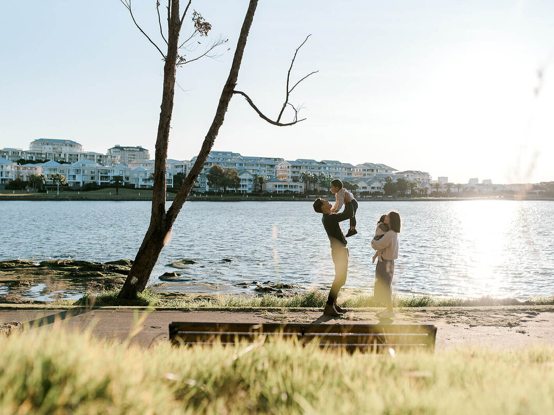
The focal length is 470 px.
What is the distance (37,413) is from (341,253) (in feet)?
19.8

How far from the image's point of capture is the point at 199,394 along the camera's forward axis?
3312mm

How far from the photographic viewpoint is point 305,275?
21480 mm

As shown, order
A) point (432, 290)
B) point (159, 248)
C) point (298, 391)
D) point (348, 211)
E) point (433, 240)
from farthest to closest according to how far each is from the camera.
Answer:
point (433, 240) > point (432, 290) > point (159, 248) > point (348, 211) > point (298, 391)

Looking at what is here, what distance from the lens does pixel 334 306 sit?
8442 mm

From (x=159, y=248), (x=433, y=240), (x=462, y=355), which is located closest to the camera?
(x=462, y=355)

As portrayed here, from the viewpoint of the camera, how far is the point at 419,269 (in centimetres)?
2421

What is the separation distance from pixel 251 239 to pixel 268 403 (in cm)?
3539

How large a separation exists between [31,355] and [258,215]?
72.1 metres

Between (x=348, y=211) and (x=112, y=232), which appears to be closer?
(x=348, y=211)

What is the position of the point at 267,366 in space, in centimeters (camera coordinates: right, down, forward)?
(-7, 123, 365)

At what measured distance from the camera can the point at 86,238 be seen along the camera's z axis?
37.2 m

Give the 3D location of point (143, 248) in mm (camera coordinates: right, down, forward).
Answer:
(-2734, 853, 9642)

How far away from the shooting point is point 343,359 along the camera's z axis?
385 cm

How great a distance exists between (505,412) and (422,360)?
119 centimetres

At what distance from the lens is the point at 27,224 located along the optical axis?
49.5m

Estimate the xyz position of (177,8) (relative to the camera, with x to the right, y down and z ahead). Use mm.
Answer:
(-2003, -4027, 9488)

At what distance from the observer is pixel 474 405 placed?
2932mm

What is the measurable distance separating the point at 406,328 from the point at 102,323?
4.78 meters

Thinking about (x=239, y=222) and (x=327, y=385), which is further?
(x=239, y=222)

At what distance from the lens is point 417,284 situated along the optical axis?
1967 centimetres

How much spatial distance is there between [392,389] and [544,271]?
993 inches

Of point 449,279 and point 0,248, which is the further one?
point 0,248
